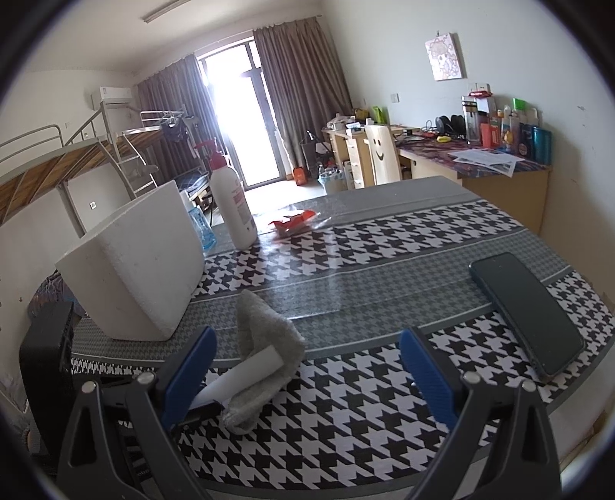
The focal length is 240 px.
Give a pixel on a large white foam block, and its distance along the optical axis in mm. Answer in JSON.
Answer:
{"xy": [134, 269], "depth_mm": 212}

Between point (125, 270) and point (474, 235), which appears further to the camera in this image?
point (474, 235)

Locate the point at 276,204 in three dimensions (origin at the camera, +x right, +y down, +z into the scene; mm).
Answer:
(-392, -732, 2903)

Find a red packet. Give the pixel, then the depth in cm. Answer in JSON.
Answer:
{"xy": [292, 222], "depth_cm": 39.0}

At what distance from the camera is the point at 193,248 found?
345 millimetres

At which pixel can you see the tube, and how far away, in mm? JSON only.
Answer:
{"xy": [242, 378], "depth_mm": 168}

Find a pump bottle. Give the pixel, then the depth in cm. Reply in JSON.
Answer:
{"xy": [231, 204], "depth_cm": 36.0}

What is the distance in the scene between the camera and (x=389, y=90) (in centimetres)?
170.2

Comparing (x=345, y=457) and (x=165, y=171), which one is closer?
(x=345, y=457)

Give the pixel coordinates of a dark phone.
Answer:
[526, 312]

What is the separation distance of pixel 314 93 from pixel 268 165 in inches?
57.04

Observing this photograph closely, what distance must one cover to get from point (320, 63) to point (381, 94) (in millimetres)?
1595

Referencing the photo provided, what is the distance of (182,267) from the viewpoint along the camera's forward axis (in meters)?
0.31

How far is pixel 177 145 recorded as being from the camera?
123.66 inches

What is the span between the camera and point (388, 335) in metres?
0.20

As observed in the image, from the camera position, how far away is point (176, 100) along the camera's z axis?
271.5 centimetres

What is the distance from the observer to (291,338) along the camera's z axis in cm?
19.0

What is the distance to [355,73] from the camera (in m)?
2.32

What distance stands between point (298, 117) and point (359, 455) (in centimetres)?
383.6

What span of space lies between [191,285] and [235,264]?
8.0cm

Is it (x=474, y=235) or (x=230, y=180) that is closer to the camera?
(x=474, y=235)

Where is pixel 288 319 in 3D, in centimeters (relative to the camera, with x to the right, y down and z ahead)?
(-2.0, 6.1, 24.6)
